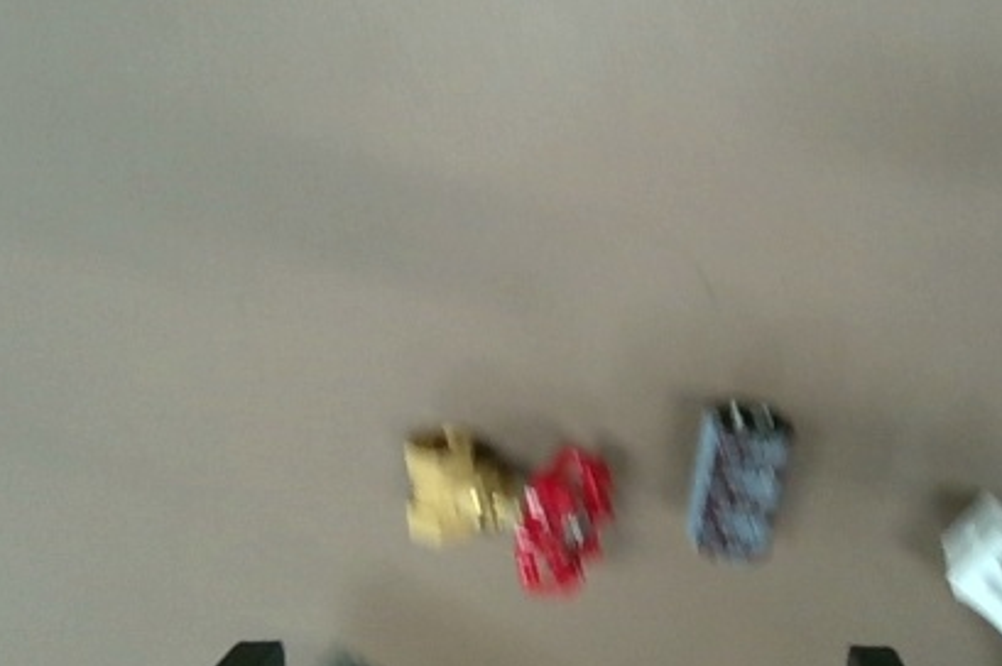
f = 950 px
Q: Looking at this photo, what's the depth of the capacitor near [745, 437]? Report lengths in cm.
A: 30
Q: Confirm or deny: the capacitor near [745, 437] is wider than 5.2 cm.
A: no
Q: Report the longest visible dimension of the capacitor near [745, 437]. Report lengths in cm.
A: 5
